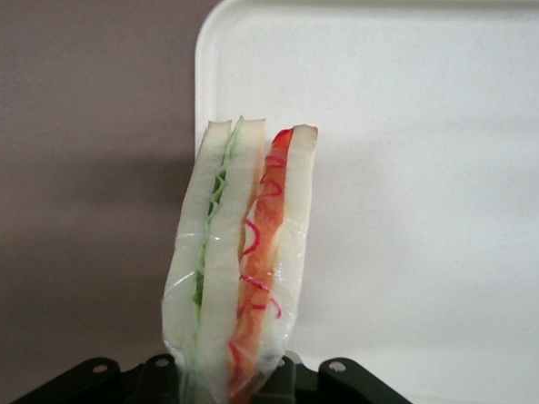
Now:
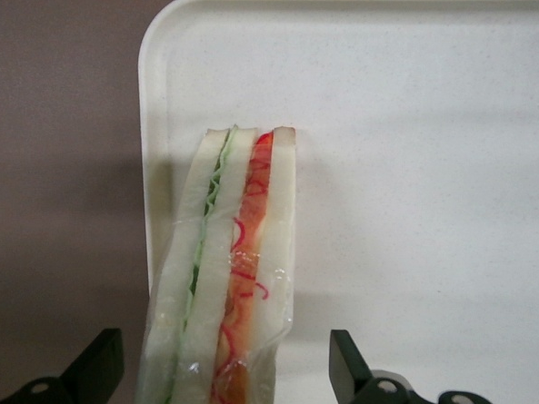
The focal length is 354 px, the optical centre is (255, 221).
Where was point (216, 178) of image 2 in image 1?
moved
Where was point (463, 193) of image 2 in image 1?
[481, 172]
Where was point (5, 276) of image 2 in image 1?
[59, 247]
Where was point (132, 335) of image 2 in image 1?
hidden
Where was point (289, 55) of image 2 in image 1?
[330, 46]
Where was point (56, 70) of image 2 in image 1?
[115, 56]
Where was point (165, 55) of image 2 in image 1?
[218, 44]
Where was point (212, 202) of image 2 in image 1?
moved
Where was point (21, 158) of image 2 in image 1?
[78, 137]
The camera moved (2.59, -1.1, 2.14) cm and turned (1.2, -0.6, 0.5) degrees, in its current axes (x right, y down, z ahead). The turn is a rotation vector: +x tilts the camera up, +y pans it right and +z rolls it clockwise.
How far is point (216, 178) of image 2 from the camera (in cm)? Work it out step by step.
Match in image 1: it moved, so can't triangulate
Depth ~ 15.6 cm
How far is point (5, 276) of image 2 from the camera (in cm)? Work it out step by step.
Match in image 1: (59, 247)
Lens distortion: small
With the camera's turn undone = (59, 247) rotated by (-1.2, 0.6, -0.5) degrees = (64, 256)
Parallax in x = 64 - 5 = 59 px
Pixels from centre = 64 - 255 = -191 px
Depth = (focal length * move right - pixels from centre * move ahead) / parallax = (354 * 2.59 - (-191) * 2.14) / 59 = (916.86 - (-408.74)) / 59 = 1325.6 / 59 = 22.5 cm
